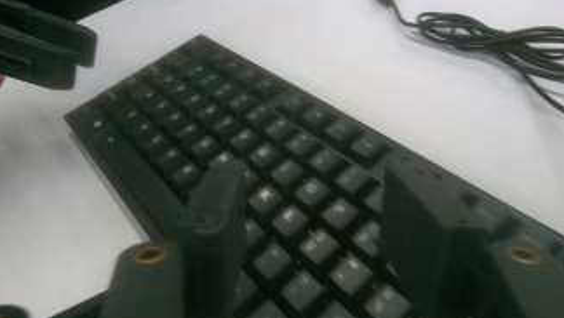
The range from the camera to the surface at (241, 47) is 33.3 cm.
Going straight from the surface at (453, 11) to the keys at (296, 216) covers 24.8 cm.
The surface at (453, 11) has a depth from the camera of 31.9 cm.
